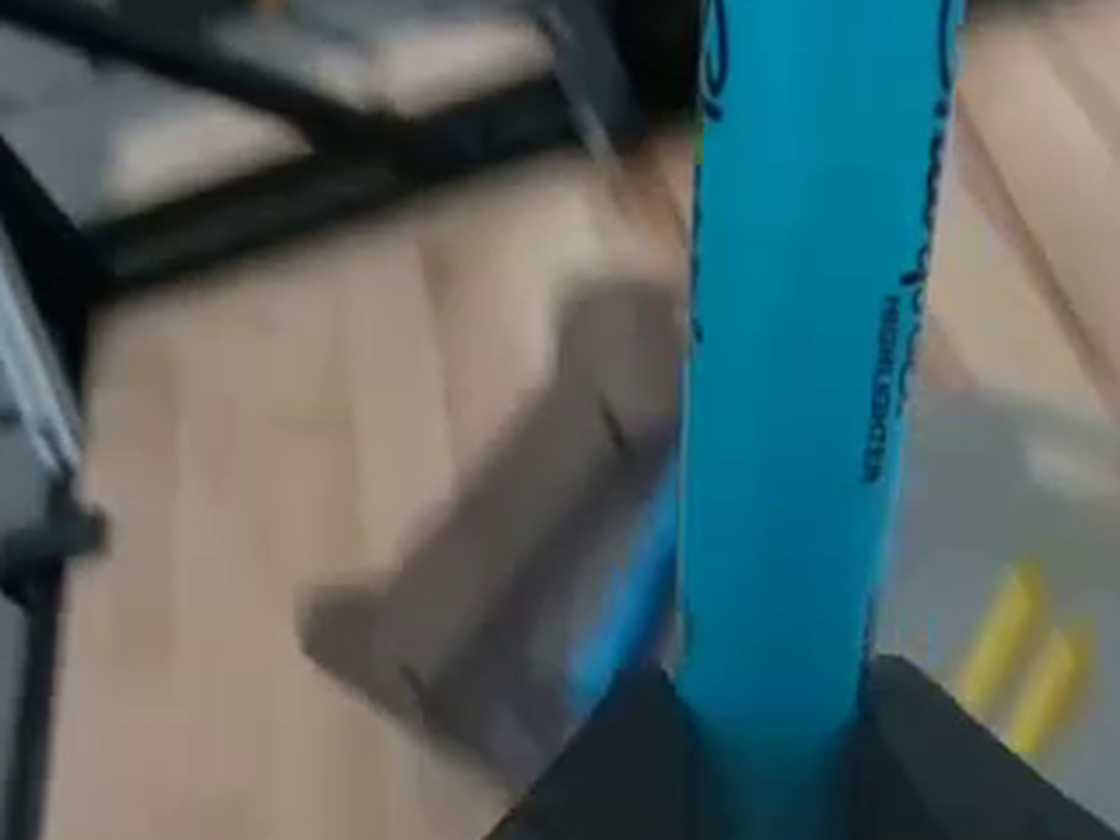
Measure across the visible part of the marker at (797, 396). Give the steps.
True size ≈ 1.6 cm
Endpoints: (688, 389), (904, 403)
Apparent size = √((904 - 688)² + (403 - 389)²) = 216 px
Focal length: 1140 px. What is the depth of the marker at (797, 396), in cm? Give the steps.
Distance from the camera = focal length · true size / apparent size = 1140 · 1.6 / 216 = 8.4 cm
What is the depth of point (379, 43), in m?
0.750
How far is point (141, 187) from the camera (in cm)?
71.0
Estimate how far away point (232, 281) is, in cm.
64.4
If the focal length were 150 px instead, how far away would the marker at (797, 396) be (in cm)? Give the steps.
Distance from the camera = focal length · true size / apparent size = 150 · 1.6 / 216 = 1.1 cm
